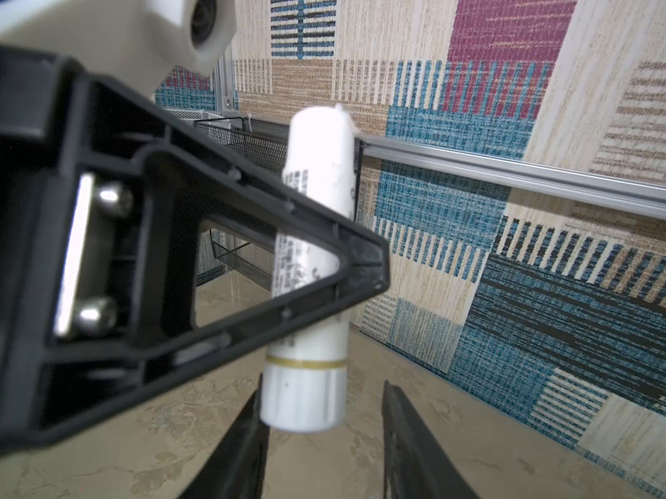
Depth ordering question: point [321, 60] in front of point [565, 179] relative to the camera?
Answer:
no
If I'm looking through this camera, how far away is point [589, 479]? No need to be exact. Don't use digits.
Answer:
forty-two centimetres
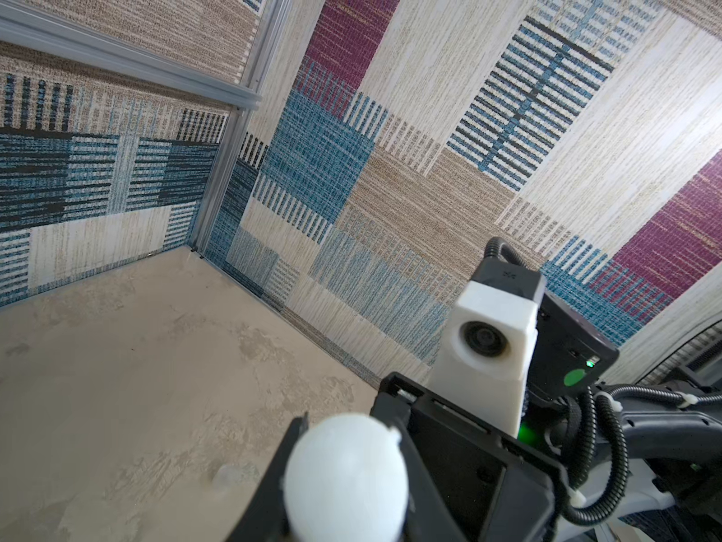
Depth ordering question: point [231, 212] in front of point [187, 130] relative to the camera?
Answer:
no
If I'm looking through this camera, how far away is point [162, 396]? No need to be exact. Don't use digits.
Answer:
forty-six centimetres
